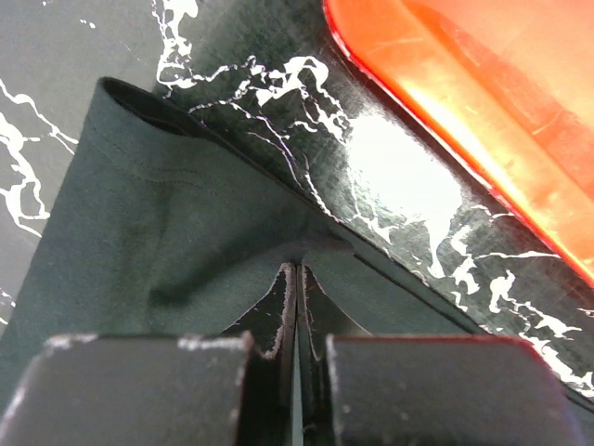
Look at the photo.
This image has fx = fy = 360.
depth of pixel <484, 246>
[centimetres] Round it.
17 cm.

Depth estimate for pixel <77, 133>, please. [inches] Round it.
6 in.

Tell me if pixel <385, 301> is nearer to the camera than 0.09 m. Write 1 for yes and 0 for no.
0

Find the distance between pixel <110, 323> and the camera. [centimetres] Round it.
19 cm.

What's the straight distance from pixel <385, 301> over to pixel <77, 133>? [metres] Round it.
0.17 m.

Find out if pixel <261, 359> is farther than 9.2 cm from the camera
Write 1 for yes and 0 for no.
0

